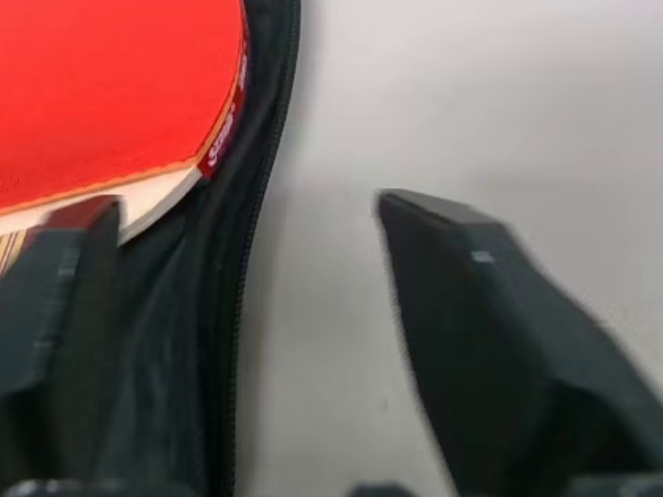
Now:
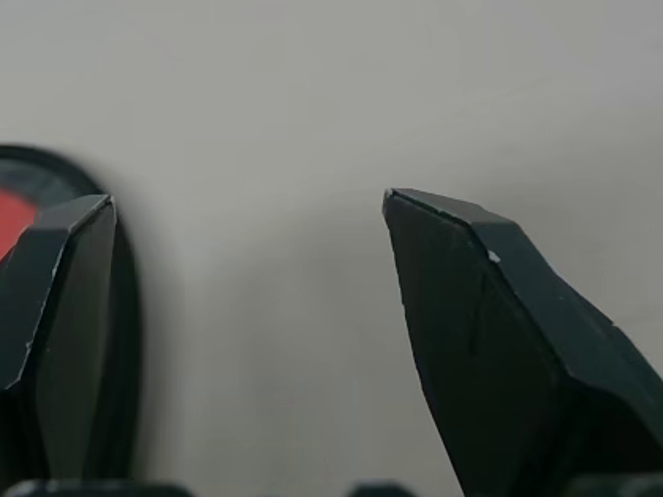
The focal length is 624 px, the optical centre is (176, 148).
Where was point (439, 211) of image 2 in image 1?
on the gripper
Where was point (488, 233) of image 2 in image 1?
on the gripper
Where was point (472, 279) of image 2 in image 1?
on the gripper
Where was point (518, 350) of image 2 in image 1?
on the gripper
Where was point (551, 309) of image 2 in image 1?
on the gripper
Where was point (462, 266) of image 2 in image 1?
on the gripper
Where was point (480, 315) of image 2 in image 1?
on the gripper
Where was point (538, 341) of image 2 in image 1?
on the gripper
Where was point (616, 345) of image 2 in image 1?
on the gripper
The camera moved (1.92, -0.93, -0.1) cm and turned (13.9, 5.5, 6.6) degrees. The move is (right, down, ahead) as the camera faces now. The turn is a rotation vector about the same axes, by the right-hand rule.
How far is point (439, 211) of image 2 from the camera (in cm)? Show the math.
Match in image 1: it moves with the camera, so can't triangulate
Depth by eye ≈ 8.3 cm
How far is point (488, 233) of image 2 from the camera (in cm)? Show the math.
Match in image 1: it moves with the camera, so can't triangulate
Depth by eye ≈ 7.5 cm
